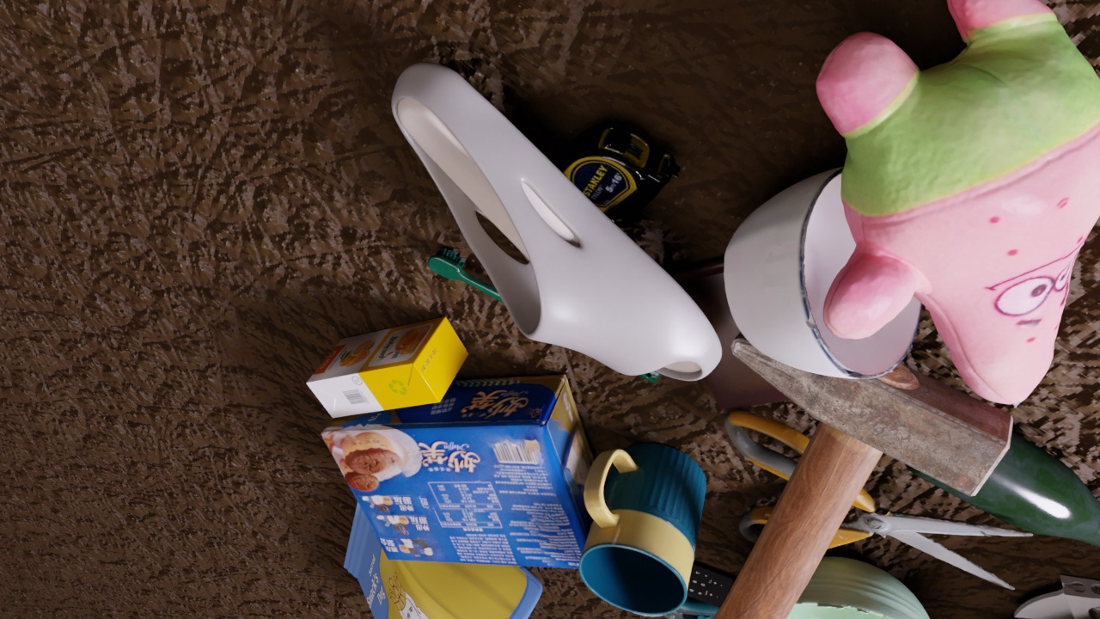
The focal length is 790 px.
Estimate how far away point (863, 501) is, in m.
0.56
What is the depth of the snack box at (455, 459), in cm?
67.1
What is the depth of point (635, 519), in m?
0.57
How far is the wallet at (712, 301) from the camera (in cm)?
53.2
